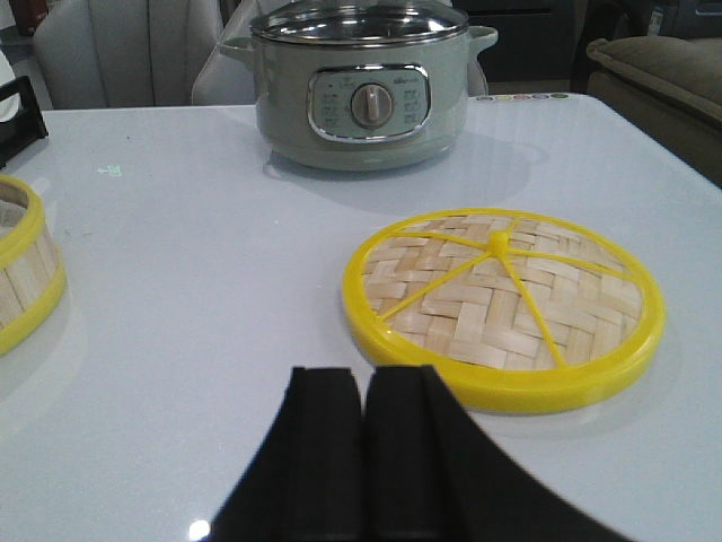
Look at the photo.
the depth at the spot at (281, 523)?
0.073 meters
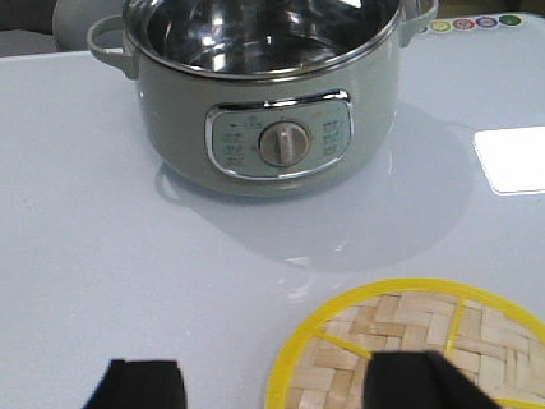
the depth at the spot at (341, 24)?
0.548 meters
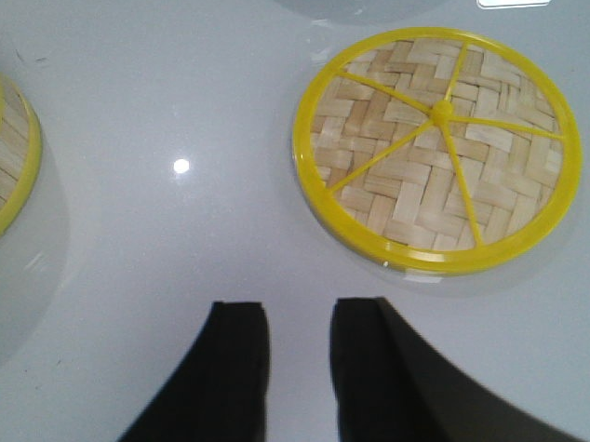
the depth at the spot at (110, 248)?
0.355 meters
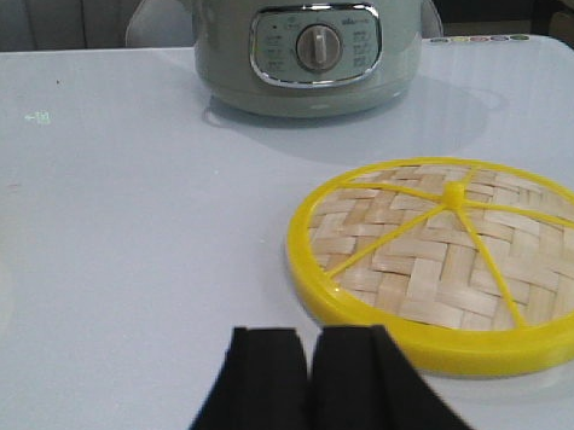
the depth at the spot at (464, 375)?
0.315 meters
